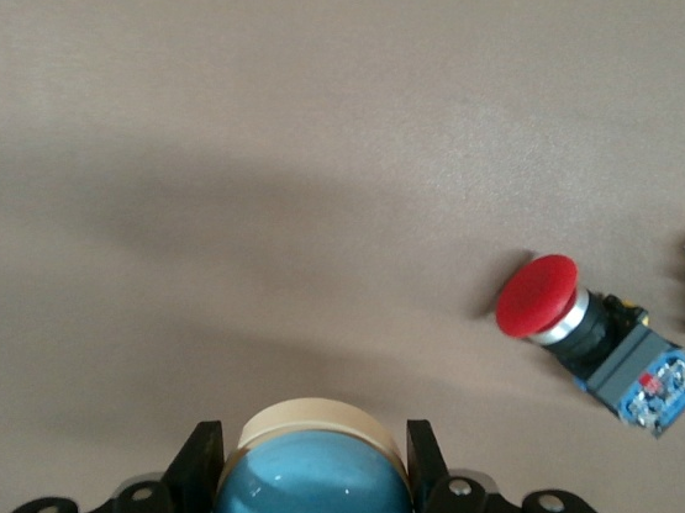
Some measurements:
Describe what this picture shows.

A robot gripper with a blue dome between its black fingers is over a plain beige-grey surface, with a red push button switch lying to the right.

depth of the point at pixel <312, 492>
(in cm) Digits only.

12.4

Using depth, how far is the red push button at pixel <577, 332> from the point at pixel <312, 492>, in cm? Digits only.

11.3

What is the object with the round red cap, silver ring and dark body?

It is a push button switch.

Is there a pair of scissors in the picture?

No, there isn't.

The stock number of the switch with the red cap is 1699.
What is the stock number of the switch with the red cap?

1699

